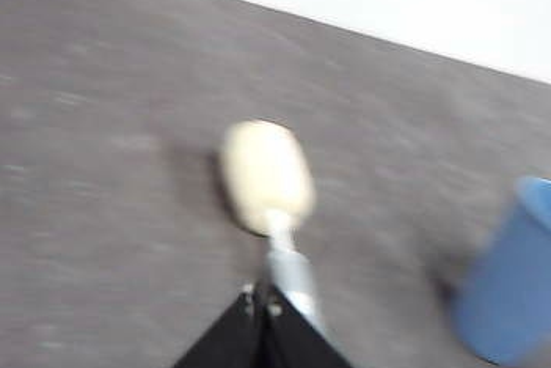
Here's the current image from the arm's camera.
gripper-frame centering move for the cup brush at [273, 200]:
Right: 0.8 centimeters; down: 11.1 centimeters.
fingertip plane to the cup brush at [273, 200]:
30.9 centimeters.
